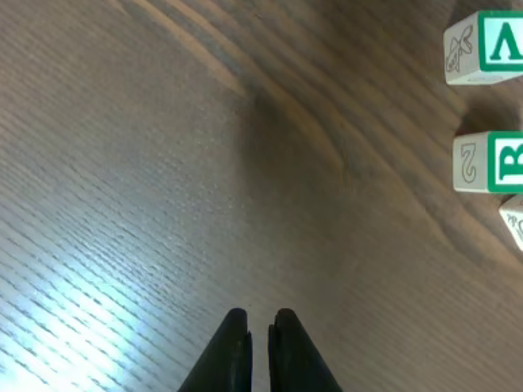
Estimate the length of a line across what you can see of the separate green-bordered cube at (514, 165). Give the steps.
Actual size ≈ 3.0 cm
Endpoints: (514, 131), (514, 192)
Size in the image = 192 - 131 = 61 px
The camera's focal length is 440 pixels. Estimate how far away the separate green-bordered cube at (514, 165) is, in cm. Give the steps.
Depth = focal length × actual size / size in the image = 440 × 3.0 / 61 = 21.6 cm
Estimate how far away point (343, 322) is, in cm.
23.8
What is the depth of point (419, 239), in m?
0.24
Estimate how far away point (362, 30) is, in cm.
23.7
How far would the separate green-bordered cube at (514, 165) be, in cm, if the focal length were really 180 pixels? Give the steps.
Depth = focal length × actual size / size in the image = 180 × 3.0 / 61 = 8.9 cm
